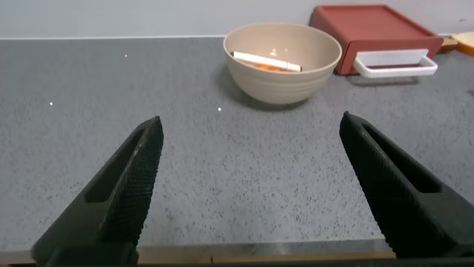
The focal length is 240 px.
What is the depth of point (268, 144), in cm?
37.2
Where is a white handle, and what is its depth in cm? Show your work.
Position in the image: (392, 58)
Endpoints: (353, 65), (433, 61)
Apparent size = √((433 - 353)² + (65 - 61)²) = 80 px
True size ≈ 15.5 cm
Depth = focal length · true size / apparent size = 240 · 15.5 / 80 = 46.5 cm
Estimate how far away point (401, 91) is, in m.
0.476
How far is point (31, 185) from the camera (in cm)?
31.6
